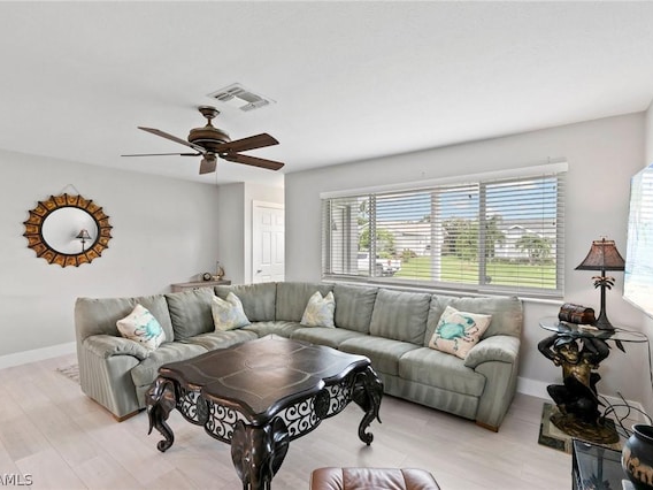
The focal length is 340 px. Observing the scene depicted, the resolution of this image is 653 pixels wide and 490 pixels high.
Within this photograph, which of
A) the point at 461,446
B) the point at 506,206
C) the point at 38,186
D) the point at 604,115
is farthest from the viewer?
the point at 38,186

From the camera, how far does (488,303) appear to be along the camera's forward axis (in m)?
3.12

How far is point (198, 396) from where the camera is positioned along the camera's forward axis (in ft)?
6.23

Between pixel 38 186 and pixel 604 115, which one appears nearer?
pixel 604 115

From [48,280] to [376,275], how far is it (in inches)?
161

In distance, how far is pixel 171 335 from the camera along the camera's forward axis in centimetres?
336

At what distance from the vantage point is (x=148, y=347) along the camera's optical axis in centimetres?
292

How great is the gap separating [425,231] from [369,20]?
2581mm

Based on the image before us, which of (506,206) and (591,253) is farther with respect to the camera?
(506,206)

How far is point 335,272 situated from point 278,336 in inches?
50.8

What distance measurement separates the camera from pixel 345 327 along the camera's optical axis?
3829mm

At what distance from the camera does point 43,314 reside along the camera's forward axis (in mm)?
4021

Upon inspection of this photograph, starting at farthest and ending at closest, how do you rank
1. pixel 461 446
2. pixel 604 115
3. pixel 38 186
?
1. pixel 38 186
2. pixel 604 115
3. pixel 461 446

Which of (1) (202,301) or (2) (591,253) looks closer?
(2) (591,253)

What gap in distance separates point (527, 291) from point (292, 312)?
258 cm

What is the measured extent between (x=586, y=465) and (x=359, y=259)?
3.20 m

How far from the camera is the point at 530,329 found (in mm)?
3179

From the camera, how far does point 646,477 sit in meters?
1.09

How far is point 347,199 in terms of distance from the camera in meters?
4.50

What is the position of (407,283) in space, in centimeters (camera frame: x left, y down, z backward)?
(-95, 45, -398)

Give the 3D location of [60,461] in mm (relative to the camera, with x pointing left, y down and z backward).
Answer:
(1693, 1378, -2091)

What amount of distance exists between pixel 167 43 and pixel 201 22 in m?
0.29

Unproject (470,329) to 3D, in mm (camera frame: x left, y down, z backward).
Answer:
(-1238, 727, -2916)
